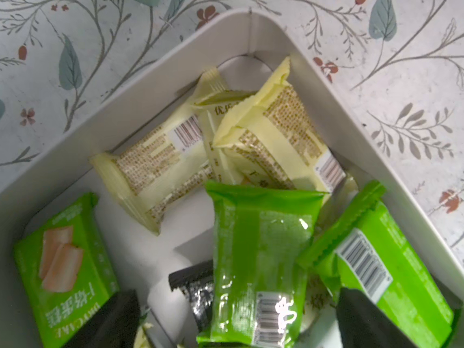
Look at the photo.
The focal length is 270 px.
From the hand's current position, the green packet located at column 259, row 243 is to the right.
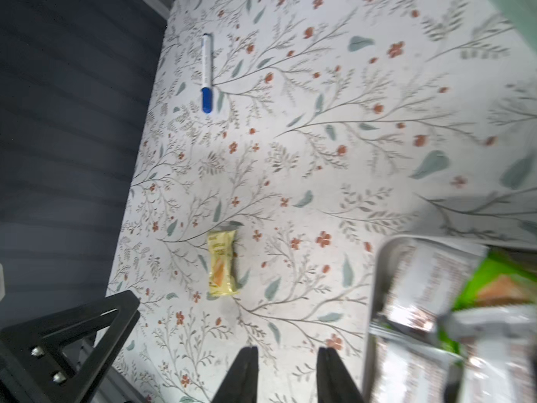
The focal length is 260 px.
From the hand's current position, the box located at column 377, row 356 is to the right.
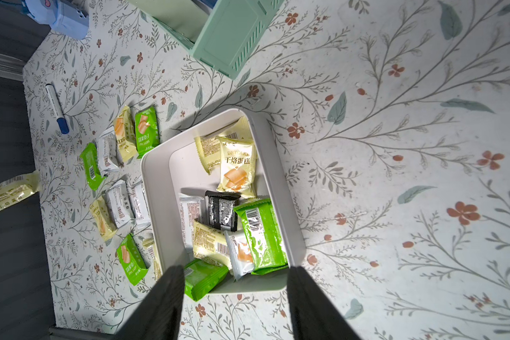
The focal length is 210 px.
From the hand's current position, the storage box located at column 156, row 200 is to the left.
